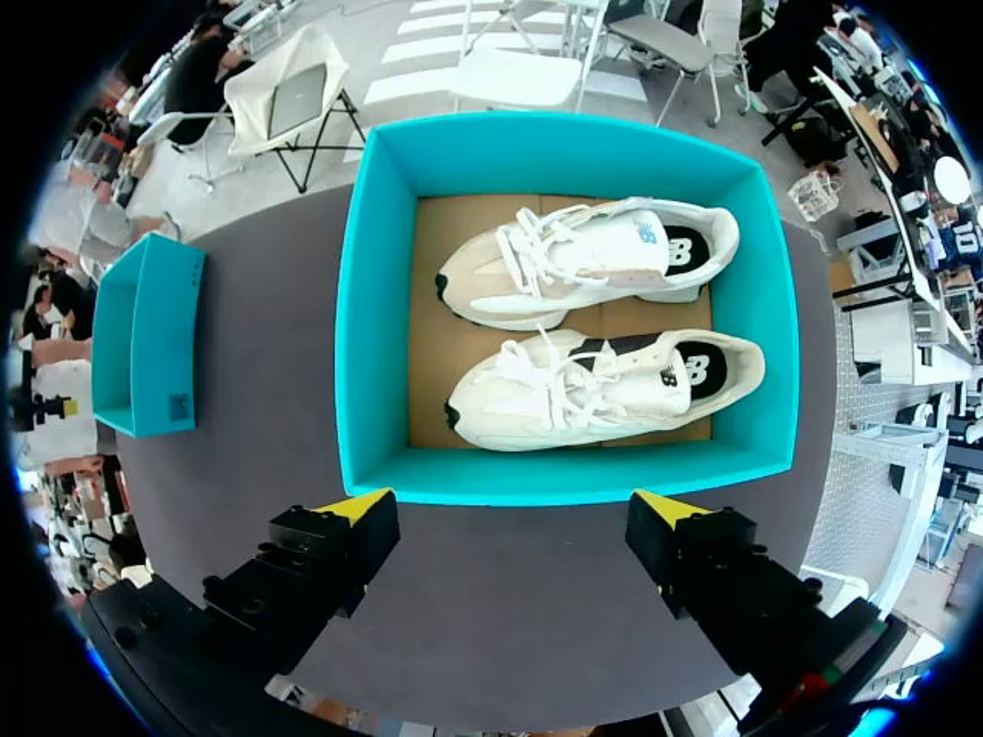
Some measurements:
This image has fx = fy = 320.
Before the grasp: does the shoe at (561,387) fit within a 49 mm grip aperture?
no
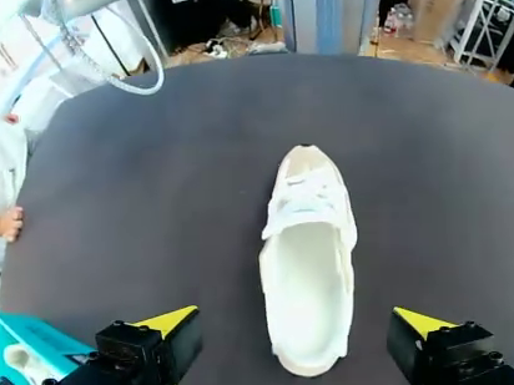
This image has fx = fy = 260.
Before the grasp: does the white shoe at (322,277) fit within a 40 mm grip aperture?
no
